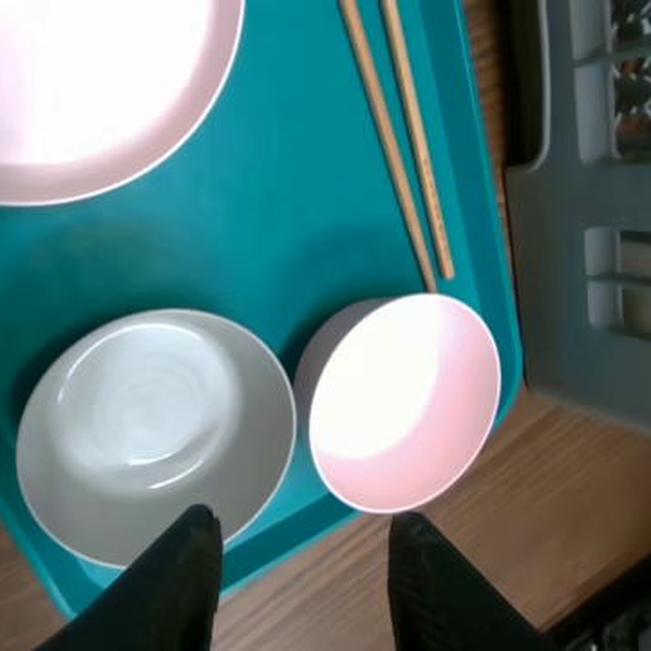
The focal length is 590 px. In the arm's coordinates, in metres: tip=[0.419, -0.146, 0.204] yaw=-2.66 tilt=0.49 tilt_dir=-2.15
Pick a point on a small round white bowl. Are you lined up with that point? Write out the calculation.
Small round white bowl: pixel (158, 424)
Spot straight below the gripper: (127, 316)
Error right in the image ≈ 0.015 m
Error up in the image ≈ -0.061 m
Image right, in the arm's axes = (cos(yaw), sin(yaw)) = (cos(-2.66), sin(-2.66)) = (-0.886, -0.463)
Image up, in the arm's axes = (-sin(yaw), cos(yaw)) = (0.463, -0.886)
Move = error right · image right + error up · image up = 0.015 · (-0.886, -0.463) + (-0.061) · (0.463, -0.886) = (-0.042, 0.047) m
Goal = tip + move = (0.419, -0.146) + (-0.042, 0.047) = (0.377, -0.099) m
Length of the move = √((-0.042)² + 0.047²) = 0.063 m
Lined up (within 0.02 m)? 0.063 ≥ 0.02, so no
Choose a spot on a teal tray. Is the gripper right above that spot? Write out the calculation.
Teal tray: pixel (252, 234)
Spot straight below the gripper: (127, 316)
Error right in the image ≈ 0.066 m
Error up in the image ≈ 0.033 m
Image right, in the arm's axes = (cos(yaw), sin(yaw)) = (cos(-2.66), sin(-2.66)) = (-0.886, -0.463)
Image up, in the arm's axes = (-sin(yaw), cos(yaw)) = (0.463, -0.886)
Move = error right · image right + error up · image up = 0.066 · (-0.886, -0.463) + 0.033 · (0.463, -0.886) = (-0.043, -0.060) m
Goal = tip + move = (0.419, -0.146) + (-0.043, -0.060) = (0.376, -0.206) m
Length of the move = √((-0.043)² + (-0.060)²) = 0.074 m
Lined up (within 0.02 m)? 0.074 ≥ 0.02, so no
